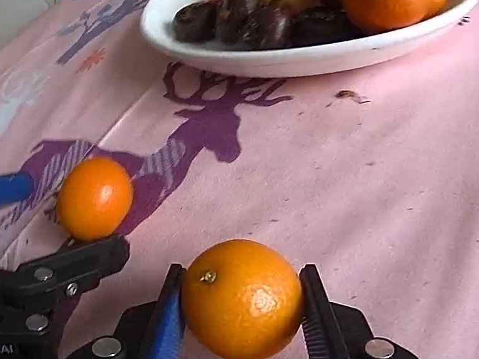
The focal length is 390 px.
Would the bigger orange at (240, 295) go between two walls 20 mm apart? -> Nope.
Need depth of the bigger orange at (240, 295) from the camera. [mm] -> Roughly 97 mm.
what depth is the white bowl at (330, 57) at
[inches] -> It's about 6.9 in away.
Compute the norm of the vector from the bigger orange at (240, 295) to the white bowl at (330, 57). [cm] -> About 12.4 cm.
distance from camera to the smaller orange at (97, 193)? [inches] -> Depth: 6.4 in.
